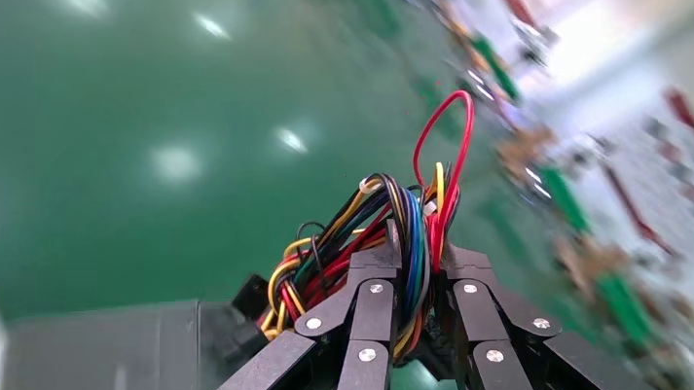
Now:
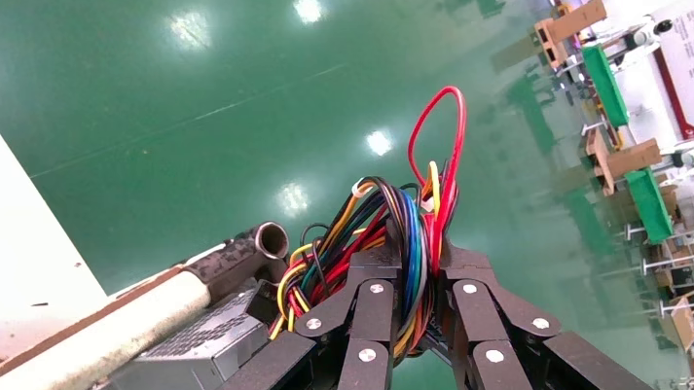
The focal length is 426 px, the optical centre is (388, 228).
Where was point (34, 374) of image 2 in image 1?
out of view
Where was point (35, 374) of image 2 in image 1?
out of view
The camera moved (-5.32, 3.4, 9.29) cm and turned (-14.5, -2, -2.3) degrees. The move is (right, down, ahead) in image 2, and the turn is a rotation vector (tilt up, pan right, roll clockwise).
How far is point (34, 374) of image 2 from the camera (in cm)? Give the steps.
In image 1: out of view, so can't triangulate
Depth by eye: about 18.7 cm
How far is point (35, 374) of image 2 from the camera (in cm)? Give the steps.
In image 1: out of view, so can't triangulate
Depth by eye: about 18.8 cm
